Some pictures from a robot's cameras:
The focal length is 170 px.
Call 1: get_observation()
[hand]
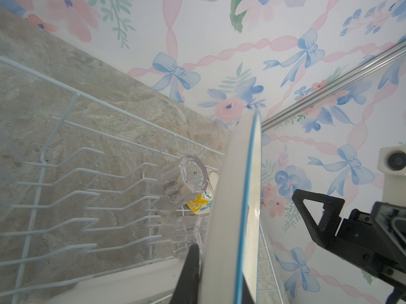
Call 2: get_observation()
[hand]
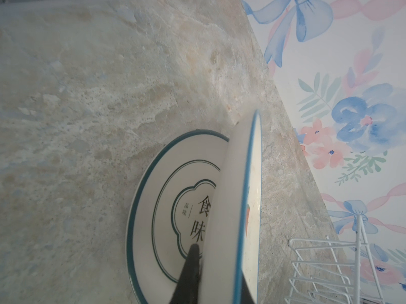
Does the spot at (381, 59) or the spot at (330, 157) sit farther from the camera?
the spot at (330, 157)

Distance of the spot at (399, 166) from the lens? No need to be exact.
~367 mm

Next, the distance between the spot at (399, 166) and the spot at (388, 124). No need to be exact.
~108 mm

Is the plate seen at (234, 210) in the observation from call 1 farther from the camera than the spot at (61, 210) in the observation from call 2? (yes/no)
no

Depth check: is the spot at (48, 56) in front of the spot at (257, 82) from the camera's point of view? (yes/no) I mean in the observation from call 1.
yes

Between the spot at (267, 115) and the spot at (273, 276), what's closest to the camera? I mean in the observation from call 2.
the spot at (273, 276)

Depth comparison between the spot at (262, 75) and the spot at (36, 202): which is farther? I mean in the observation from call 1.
the spot at (262, 75)

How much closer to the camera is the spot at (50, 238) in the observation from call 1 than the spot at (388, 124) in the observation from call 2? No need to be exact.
119 mm

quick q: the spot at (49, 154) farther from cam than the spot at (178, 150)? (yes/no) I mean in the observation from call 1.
no

